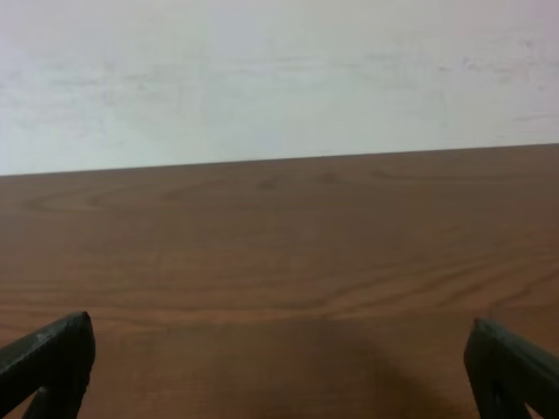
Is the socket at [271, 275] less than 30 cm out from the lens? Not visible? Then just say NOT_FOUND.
NOT_FOUND
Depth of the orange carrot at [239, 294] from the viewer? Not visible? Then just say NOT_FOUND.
NOT_FOUND
Is the camera more than 32 cm away from point [539, 32]?
yes
Give a pixel on the white wall, and its distance along the optical axis in centimetres. Not visible? Then just say NOT_FOUND.
[284, 70], 55.2 cm
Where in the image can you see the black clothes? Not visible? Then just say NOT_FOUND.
NOT_FOUND
